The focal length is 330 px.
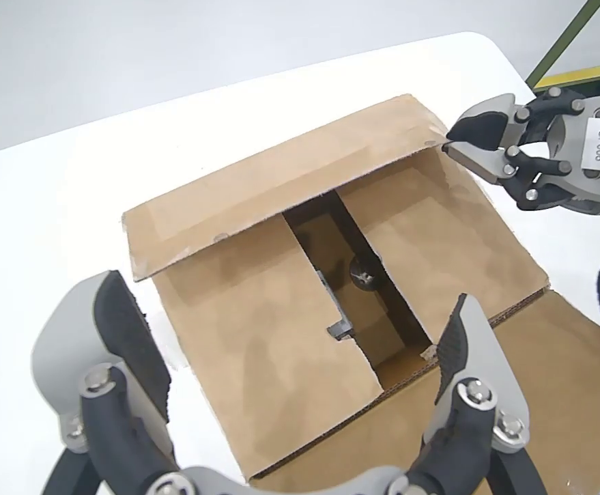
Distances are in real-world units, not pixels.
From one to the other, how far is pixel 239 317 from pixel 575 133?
26.6 cm

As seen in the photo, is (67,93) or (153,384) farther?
(67,93)

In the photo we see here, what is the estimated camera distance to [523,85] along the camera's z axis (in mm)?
612

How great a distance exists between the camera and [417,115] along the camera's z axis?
1.016ft

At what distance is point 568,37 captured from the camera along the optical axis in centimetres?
68.3

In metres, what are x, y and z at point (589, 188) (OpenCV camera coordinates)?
(0.184, -0.038, 0.205)

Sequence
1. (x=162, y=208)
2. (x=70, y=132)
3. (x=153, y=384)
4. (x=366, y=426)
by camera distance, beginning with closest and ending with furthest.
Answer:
1. (x=153, y=384)
2. (x=366, y=426)
3. (x=162, y=208)
4. (x=70, y=132)

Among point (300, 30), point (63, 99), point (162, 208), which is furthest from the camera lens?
point (300, 30)

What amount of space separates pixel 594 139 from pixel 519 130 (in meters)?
0.047

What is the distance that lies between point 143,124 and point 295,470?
0.517 meters

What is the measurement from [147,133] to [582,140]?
0.523 m

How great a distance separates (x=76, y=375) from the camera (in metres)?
0.076

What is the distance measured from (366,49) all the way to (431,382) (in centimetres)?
166.1

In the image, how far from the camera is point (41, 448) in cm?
33.4

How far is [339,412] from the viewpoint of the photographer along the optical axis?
0.232 metres

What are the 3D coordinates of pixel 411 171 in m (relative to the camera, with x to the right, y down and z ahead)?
(0.115, -0.078, 0.343)

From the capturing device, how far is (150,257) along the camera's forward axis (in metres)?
0.249

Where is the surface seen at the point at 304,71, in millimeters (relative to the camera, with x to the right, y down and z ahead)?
(7, -296, 576)

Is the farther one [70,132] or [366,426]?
[70,132]

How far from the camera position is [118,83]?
135.1cm

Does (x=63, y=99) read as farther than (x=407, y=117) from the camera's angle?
Yes

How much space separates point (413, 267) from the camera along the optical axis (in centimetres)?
30.4

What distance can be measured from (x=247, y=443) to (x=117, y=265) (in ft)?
1.030
